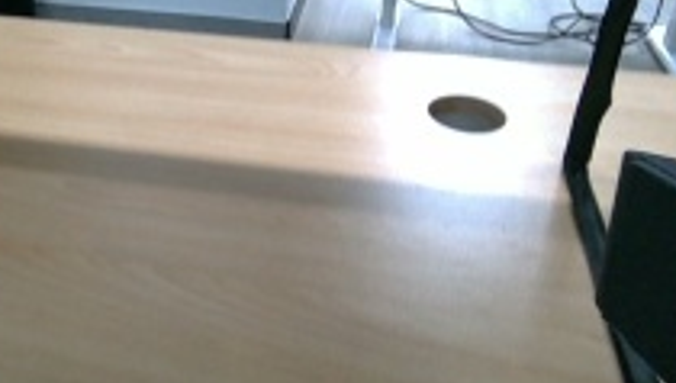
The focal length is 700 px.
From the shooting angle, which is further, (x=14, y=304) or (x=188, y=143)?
(x=188, y=143)

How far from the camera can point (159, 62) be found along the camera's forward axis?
0.46 meters

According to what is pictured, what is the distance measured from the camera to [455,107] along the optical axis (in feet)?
1.41

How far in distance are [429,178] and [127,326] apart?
0.558 ft

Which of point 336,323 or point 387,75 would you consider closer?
point 336,323

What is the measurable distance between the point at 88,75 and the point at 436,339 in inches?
11.09

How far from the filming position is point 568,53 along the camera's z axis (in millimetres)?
2048

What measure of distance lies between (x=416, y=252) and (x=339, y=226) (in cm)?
3.7

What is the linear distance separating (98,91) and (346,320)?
0.758 ft

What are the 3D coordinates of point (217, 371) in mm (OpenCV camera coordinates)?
(-45, 66, 259)

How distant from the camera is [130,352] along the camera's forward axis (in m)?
0.26

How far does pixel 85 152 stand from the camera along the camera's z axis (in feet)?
1.19

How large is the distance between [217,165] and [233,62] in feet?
0.41

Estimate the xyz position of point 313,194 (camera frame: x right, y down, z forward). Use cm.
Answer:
(-1.3, 0.1, 35.0)

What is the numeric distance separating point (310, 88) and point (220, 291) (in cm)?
18.6

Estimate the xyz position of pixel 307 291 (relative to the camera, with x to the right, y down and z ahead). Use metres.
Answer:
(-0.014, 0.041, 0.295)

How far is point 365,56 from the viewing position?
0.48m

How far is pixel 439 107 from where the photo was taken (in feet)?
1.40

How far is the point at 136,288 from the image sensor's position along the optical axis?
0.29 m

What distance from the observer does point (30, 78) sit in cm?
42.4
